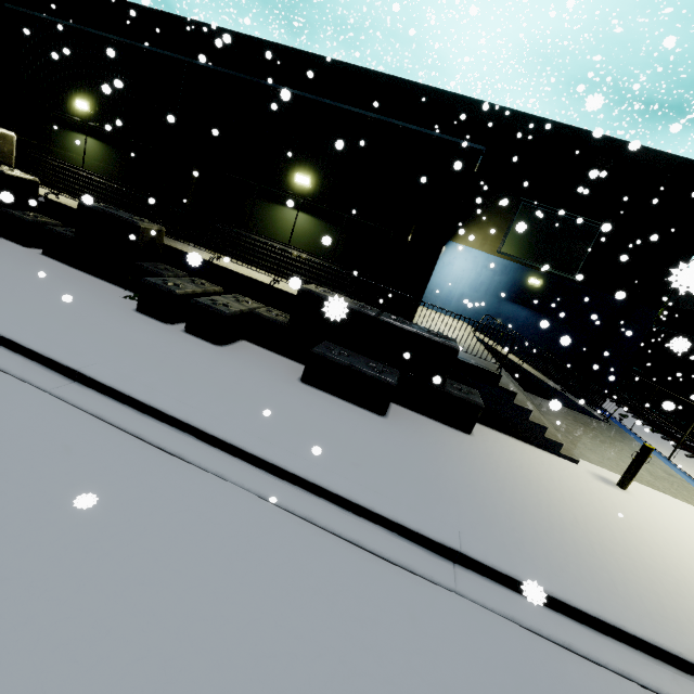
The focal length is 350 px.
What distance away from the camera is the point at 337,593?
3604 millimetres

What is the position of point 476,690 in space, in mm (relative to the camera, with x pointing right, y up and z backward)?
(1188, -3147, -3182)

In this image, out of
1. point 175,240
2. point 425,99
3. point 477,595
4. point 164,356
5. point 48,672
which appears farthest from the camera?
point 425,99

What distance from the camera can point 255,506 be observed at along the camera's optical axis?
4285mm

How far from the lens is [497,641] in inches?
145

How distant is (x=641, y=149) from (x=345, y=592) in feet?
63.0

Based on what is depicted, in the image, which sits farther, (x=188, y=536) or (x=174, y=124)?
(x=174, y=124)

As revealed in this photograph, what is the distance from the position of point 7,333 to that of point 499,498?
27.6 feet

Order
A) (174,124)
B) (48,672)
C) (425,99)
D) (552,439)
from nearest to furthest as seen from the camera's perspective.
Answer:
(48,672) → (552,439) → (174,124) → (425,99)

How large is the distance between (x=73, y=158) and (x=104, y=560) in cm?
1436

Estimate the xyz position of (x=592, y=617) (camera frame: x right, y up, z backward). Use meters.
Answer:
(2.95, -3.25, -4.16)

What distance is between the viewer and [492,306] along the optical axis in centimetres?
1756

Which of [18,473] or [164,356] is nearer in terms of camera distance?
[18,473]

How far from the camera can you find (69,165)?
12.1 metres

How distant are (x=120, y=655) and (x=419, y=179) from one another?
10535 mm

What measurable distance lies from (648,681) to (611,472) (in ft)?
20.0

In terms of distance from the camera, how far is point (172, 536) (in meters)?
3.58

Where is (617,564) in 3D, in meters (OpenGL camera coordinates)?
(4.09, -3.29, -5.25)

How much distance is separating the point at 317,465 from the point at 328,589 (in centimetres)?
161

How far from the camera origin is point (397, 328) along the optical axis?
7.85 meters

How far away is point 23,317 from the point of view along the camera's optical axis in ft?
20.2

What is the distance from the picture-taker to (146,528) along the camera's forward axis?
11.7ft
